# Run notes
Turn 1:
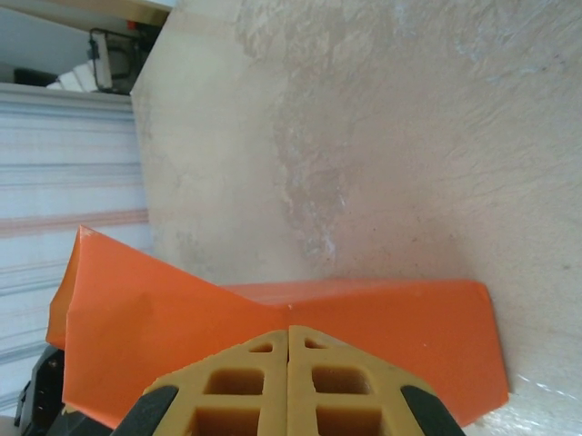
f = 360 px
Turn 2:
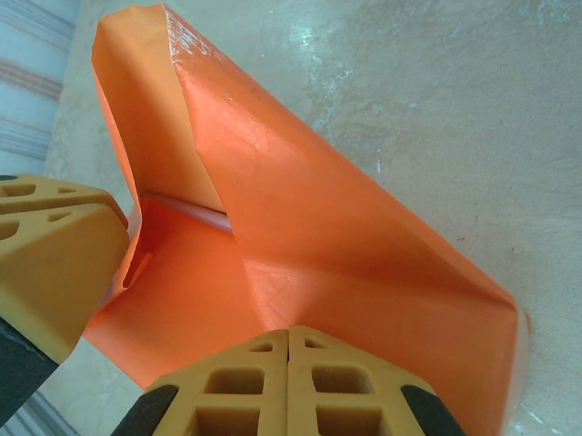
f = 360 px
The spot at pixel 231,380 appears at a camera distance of 7.3 centimetres.
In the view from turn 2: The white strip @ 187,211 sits 12.0 centimetres from the camera.
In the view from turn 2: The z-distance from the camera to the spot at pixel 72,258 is 9.4 centimetres.
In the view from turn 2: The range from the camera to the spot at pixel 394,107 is 24.9 centimetres.
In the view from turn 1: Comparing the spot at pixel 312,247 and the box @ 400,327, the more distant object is the spot at pixel 312,247.
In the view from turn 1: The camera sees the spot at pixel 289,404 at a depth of 5.9 centimetres.
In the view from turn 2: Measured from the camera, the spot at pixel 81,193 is 11.4 centimetres away.
